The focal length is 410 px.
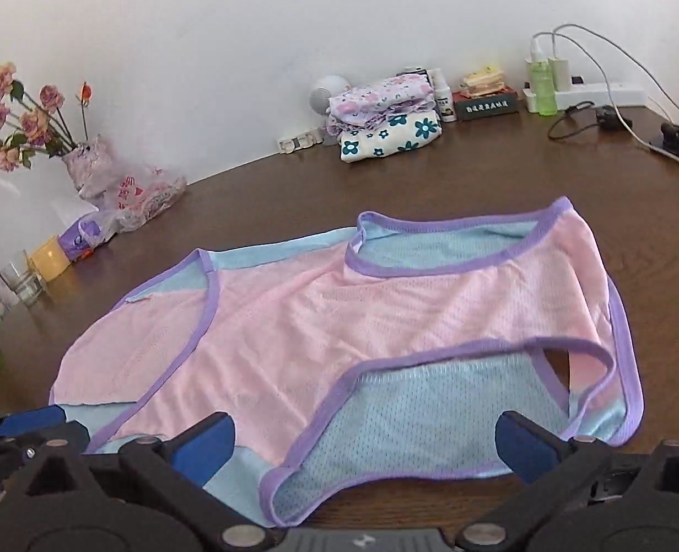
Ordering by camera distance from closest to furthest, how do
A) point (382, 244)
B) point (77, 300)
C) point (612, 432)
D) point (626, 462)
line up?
1. point (626, 462)
2. point (612, 432)
3. point (382, 244)
4. point (77, 300)

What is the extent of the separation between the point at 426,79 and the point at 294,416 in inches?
20.13

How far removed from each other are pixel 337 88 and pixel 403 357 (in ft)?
2.01

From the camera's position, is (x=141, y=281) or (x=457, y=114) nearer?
(x=141, y=281)

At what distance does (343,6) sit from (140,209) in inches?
22.71

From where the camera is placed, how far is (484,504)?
153mm

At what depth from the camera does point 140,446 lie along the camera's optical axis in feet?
0.26

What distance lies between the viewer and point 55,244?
0.81 metres

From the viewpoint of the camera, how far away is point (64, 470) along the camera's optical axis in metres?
0.07

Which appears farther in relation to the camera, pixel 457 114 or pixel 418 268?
pixel 457 114

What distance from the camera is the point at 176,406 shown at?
273 millimetres

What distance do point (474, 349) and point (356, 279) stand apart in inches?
4.87

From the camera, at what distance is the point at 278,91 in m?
0.80

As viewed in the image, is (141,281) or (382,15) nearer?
(141,281)

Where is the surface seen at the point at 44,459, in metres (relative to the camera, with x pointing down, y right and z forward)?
(0.037, -0.066, 0.066)

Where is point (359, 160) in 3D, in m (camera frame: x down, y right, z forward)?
(-0.170, 0.028, 0.589)

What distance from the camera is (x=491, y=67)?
0.65 m

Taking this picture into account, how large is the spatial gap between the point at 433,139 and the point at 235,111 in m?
0.48

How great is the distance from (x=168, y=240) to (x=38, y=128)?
0.57 meters

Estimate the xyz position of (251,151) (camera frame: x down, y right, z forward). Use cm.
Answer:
(-28.4, -20.1, 89.2)

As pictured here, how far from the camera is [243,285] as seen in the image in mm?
391

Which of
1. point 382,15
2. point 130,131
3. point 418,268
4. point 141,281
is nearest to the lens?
point 418,268

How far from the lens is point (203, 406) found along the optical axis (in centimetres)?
26.1
